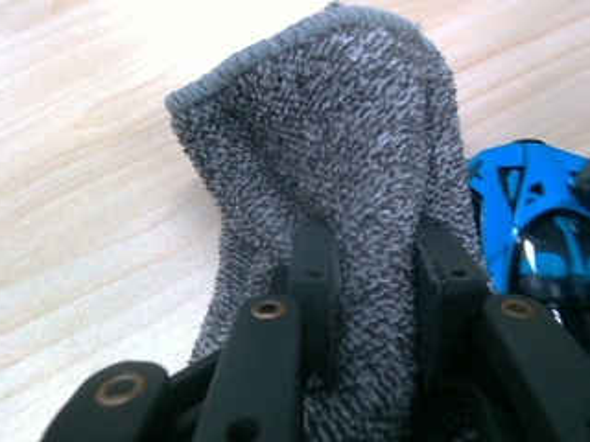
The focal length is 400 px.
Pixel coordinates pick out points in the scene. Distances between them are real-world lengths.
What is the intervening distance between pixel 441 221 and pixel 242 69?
0.055 metres

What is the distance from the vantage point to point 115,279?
0.132 metres

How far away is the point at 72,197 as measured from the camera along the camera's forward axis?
5.63 inches

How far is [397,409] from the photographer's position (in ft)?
0.246

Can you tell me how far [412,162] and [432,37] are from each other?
118 millimetres

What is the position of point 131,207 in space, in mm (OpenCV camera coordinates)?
(-55, -5, 141)

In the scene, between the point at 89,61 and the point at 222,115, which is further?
the point at 89,61

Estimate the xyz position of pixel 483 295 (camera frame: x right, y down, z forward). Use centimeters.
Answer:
(3.3, 1.3, 6.8)

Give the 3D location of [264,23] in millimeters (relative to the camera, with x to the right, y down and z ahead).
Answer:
(-13, -86, 174)

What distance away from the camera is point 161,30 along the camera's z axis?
0.172m

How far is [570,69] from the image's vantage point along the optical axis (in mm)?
165

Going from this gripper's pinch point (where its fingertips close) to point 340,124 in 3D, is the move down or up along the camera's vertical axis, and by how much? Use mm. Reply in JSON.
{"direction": "up", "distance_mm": 27}

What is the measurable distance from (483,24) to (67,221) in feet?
0.617

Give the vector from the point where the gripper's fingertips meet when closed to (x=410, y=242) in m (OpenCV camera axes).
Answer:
(0.004, -0.003, -0.031)

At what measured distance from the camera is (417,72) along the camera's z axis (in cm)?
8.5

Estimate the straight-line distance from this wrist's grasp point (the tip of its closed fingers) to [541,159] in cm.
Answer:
6.9

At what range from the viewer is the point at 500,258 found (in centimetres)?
10.8

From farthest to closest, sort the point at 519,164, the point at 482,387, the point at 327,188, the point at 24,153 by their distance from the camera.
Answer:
the point at 24,153, the point at 519,164, the point at 327,188, the point at 482,387

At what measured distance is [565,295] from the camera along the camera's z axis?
0.326 feet

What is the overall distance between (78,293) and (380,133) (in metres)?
0.106

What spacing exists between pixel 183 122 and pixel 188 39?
0.097 m

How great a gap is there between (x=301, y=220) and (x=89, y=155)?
0.095 m

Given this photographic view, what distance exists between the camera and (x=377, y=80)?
0.082 meters

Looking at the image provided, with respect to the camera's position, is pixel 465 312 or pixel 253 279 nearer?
pixel 465 312

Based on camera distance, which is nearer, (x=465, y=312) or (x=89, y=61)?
(x=465, y=312)

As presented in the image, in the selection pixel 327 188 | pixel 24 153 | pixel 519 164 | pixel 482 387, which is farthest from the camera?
pixel 24 153

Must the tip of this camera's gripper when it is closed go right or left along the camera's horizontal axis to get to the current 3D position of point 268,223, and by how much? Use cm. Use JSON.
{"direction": "left", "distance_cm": 2.6}
